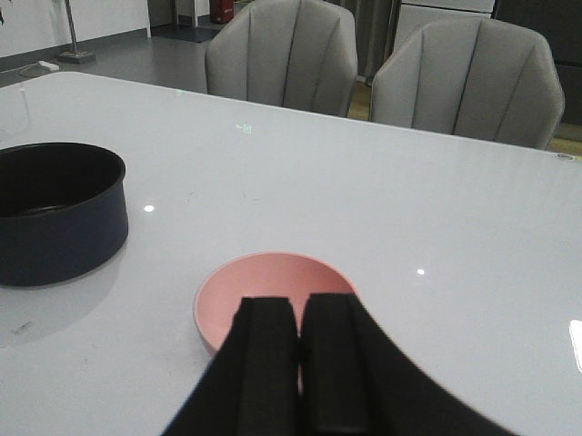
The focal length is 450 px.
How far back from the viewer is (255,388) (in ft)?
0.263

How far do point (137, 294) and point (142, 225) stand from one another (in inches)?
4.94

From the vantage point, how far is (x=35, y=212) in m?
0.547

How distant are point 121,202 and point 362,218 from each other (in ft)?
0.987

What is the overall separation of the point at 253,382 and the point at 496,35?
4.323 ft

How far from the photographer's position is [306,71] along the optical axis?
135.3cm

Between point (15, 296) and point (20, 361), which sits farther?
point (15, 296)

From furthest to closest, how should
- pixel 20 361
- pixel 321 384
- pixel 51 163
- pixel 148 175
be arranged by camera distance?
pixel 148 175 > pixel 51 163 > pixel 20 361 > pixel 321 384

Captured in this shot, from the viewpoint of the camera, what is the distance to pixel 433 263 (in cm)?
51.8

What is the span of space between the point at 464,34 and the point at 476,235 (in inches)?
32.75

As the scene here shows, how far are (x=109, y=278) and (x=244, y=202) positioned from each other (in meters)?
0.211

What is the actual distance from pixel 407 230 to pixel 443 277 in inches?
3.77

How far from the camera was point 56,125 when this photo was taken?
81.5 centimetres

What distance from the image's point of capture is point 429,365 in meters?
0.391

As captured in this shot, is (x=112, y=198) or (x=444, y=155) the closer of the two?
(x=112, y=198)

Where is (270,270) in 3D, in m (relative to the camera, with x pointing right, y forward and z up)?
(-0.017, 0.425, -0.060)

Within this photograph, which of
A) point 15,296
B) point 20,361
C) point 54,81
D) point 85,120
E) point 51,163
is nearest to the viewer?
point 20,361

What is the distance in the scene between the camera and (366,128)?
0.892m

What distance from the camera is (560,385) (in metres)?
0.381

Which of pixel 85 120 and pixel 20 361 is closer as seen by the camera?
pixel 20 361

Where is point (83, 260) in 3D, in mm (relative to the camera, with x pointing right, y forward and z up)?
(-207, 456, -53)

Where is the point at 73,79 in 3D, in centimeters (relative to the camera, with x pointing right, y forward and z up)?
(-49.9, 105.0, 29.8)

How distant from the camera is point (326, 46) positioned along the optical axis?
1.300 m
